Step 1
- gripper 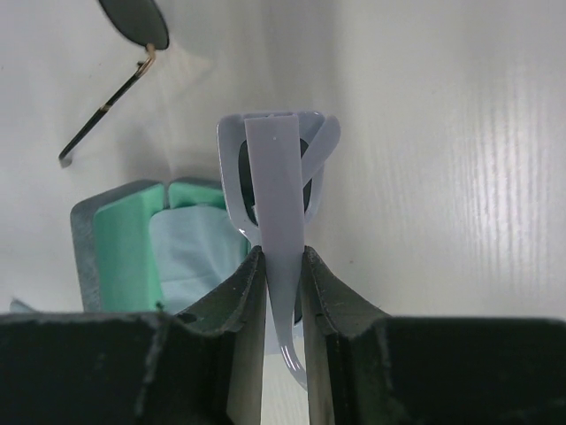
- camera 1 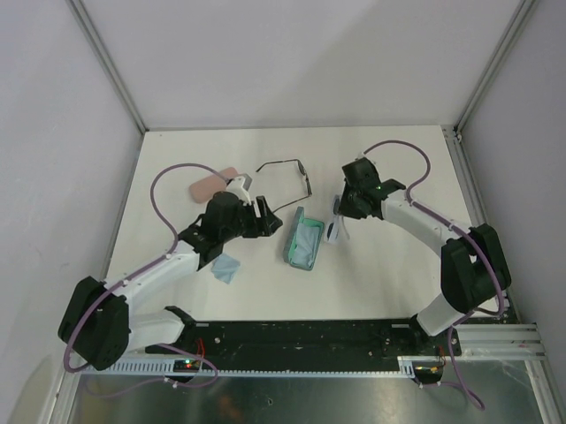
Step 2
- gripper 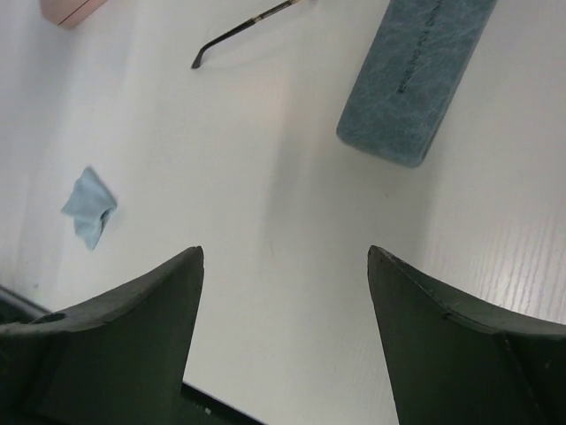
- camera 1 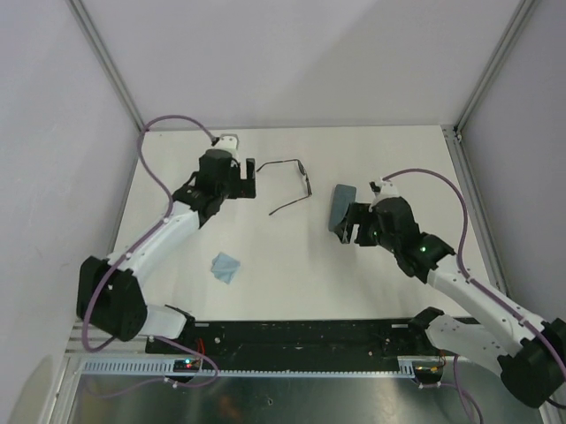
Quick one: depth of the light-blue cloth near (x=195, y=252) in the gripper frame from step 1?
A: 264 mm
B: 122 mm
A
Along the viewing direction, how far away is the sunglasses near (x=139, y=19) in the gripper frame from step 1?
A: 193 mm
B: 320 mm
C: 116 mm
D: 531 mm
A
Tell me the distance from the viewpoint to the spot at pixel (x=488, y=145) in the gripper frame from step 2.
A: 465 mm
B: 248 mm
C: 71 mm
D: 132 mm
B
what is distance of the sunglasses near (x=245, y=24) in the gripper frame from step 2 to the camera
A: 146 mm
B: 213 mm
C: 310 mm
C
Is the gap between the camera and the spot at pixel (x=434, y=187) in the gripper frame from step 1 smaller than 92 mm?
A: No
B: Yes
A
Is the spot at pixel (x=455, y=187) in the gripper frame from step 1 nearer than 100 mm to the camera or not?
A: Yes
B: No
B
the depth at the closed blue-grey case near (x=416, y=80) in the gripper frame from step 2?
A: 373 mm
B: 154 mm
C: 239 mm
C
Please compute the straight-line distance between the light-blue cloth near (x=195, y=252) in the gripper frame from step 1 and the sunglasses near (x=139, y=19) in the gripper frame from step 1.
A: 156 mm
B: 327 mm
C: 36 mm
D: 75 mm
A
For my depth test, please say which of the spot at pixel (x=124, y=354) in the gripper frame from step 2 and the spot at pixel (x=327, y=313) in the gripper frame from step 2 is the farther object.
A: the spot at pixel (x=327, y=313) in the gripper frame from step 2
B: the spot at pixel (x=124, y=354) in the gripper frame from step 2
A
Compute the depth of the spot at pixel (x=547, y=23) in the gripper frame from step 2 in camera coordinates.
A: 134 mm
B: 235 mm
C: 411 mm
B
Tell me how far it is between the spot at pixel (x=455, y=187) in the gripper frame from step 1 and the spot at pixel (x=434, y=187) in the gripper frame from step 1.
11 mm
